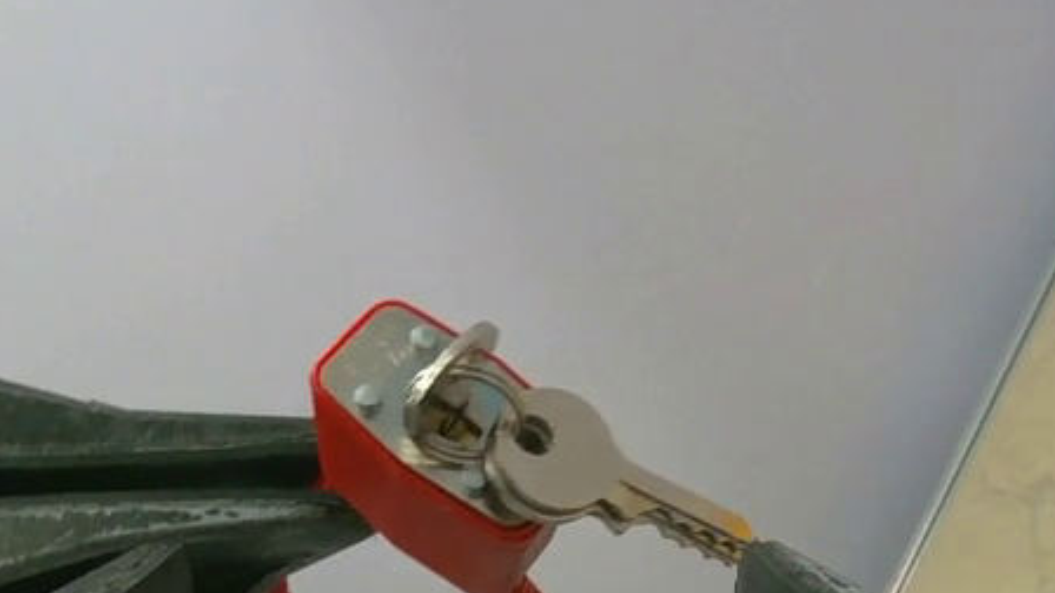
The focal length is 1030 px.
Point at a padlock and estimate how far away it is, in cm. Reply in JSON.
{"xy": [396, 455], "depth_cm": 11.6}
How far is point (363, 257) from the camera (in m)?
0.673
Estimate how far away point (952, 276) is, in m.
0.739
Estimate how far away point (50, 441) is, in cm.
16.6
